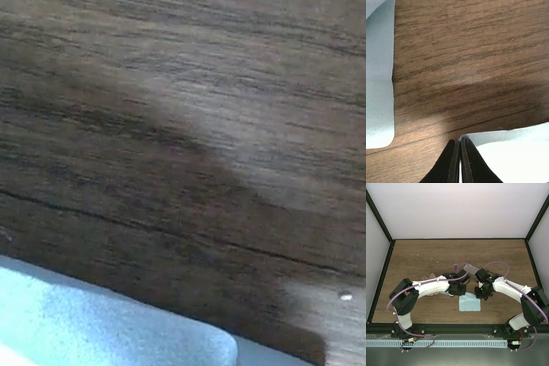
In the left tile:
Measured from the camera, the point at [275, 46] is 4.1 inches away.
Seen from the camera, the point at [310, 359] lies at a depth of 4.8 inches.
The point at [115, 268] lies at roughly 5.1 inches from the camera.
